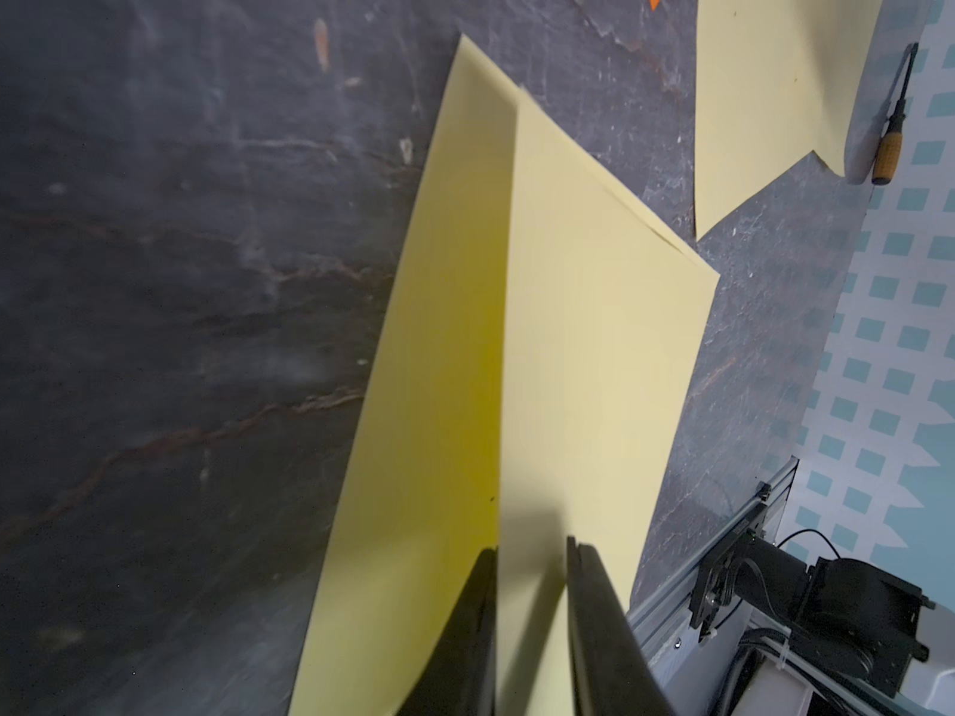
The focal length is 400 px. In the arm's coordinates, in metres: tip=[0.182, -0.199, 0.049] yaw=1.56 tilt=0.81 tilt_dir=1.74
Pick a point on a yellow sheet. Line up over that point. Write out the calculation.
Yellow sheet: pixel (782, 53)
Spot straight below the gripper: (532, 573)
Error right in the image ≈ 0.224 m
Error up in the image ≈ 0.147 m
Image right, in the arm's axes = (cos(yaw), sin(yaw)) = (cos(1.56), sin(1.56)) = (0.011, 1.000)
Image up, in the arm's axes = (-sin(yaw), cos(yaw)) = (-1.000, 0.011)
Move = error right × image right + error up × image up = 0.224 × (0.011, 1.000) + 0.147 × (-1.000, 0.011) = (-0.145, 0.226) m
Target = tip + move = (0.182, -0.199) + (-0.145, 0.226) = (0.037, 0.027) m
Length of the move = √((-0.145)² + 0.226²) = 0.269 m
Lined up before the move (within 0.02 m)? 0.269 ≥ 0.02, so no
